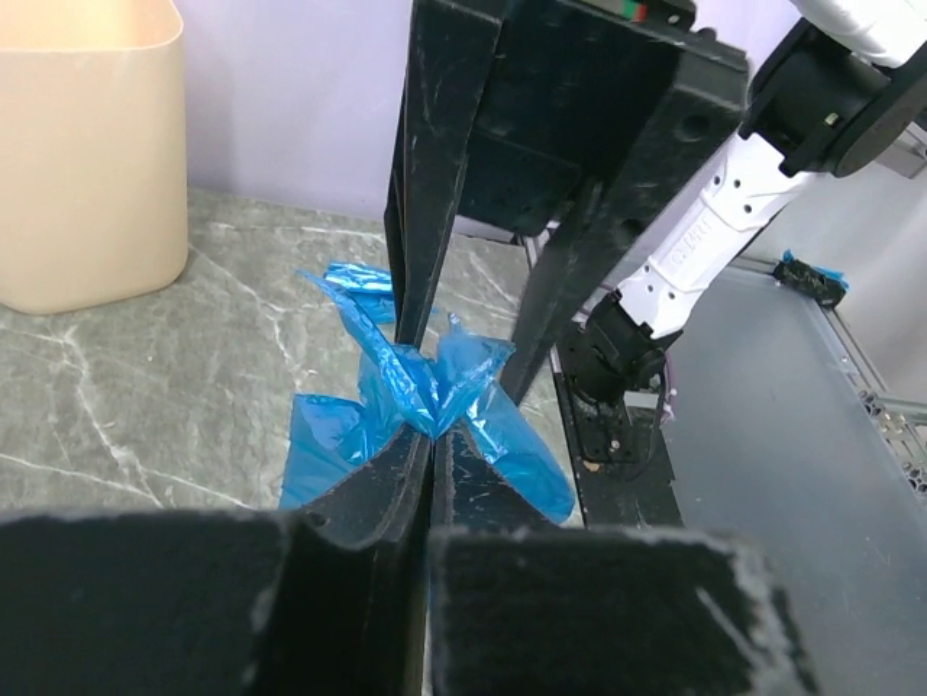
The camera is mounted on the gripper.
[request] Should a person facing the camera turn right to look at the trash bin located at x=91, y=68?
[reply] Yes.
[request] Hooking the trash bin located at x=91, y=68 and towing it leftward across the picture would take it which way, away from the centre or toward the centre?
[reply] Away from the centre.
